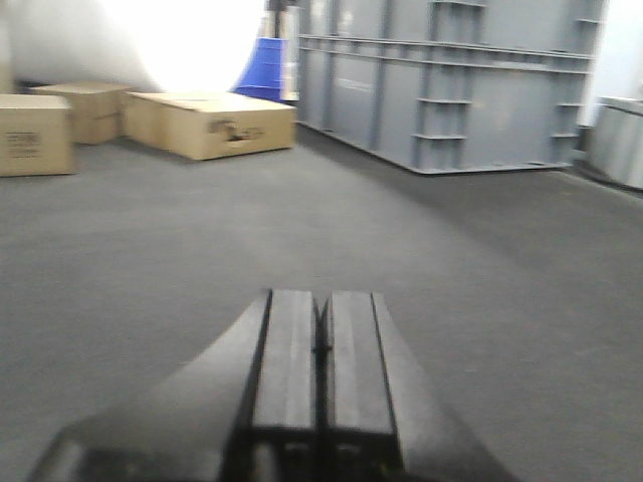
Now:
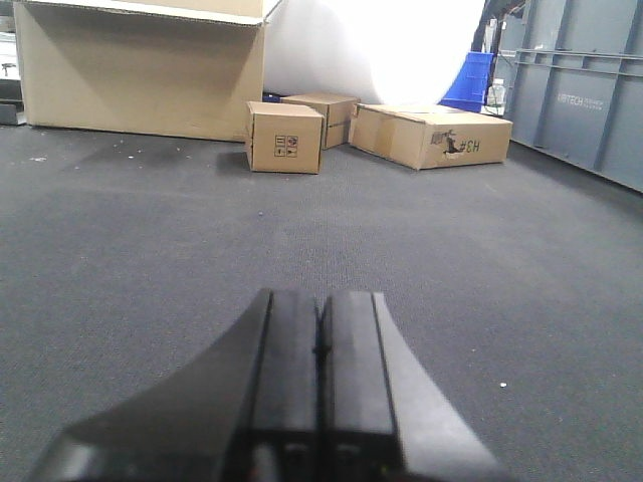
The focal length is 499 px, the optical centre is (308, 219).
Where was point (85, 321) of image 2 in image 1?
out of view
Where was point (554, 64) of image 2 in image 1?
[331, 50]
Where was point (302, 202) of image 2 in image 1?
[38, 210]
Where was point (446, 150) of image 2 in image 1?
[226, 138]
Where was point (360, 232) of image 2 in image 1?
[99, 240]
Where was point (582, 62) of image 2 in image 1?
[352, 47]
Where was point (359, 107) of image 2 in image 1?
[129, 97]
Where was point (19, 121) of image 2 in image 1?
out of view
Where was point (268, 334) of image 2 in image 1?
on the gripper
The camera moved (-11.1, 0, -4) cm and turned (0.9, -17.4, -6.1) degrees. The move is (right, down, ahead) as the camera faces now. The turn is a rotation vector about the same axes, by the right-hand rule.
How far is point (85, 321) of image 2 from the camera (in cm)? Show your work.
In image 1: out of view, so can't triangulate
Estimated depth ~ 36.7 cm
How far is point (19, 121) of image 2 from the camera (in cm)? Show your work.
In image 1: out of view, so can't triangulate
Estimated depth ~ 95.4 cm
